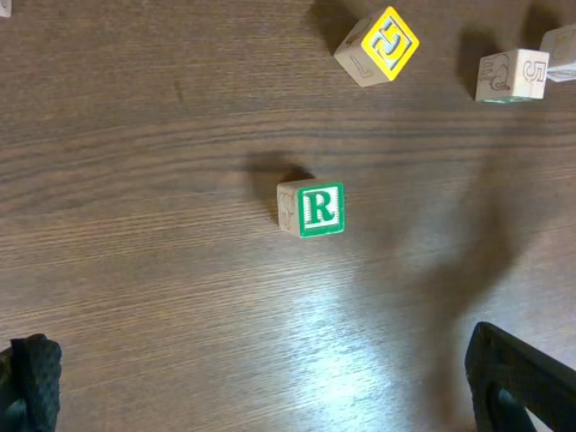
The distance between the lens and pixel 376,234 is 28.7 cm.
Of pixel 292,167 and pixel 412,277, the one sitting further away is pixel 412,277.
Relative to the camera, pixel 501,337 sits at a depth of 8.3 cm.
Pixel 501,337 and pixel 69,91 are 21.7 cm apart.
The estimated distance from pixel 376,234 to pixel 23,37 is 24.6 cm.
